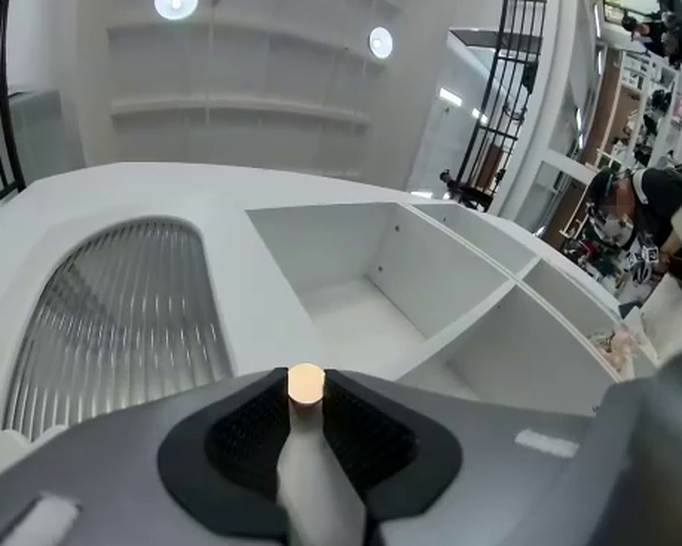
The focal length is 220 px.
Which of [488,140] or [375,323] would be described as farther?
[488,140]

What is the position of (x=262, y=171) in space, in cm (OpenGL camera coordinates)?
(-49.3, 65.9, -130.2)

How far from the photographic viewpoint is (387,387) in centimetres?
9.4

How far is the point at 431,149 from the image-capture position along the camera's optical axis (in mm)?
4677

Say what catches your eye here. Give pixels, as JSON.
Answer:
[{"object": "knob", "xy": [303, 383]}]

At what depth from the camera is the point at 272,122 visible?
331.1 cm

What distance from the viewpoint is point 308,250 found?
454 mm

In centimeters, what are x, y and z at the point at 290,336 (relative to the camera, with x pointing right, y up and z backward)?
(-3.2, -4.1, -13.8)

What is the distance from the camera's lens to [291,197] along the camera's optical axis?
1004 millimetres

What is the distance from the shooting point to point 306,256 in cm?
46.1

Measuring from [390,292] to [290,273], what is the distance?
0.282 metres

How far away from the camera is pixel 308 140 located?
3.833m

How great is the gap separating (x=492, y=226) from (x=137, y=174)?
1.731 m

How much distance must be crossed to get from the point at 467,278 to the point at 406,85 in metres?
4.969

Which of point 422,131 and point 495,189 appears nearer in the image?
point 495,189

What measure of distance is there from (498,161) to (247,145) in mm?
4244

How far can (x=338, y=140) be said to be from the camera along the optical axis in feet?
13.529

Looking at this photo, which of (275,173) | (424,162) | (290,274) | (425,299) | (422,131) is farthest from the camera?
(424,162)
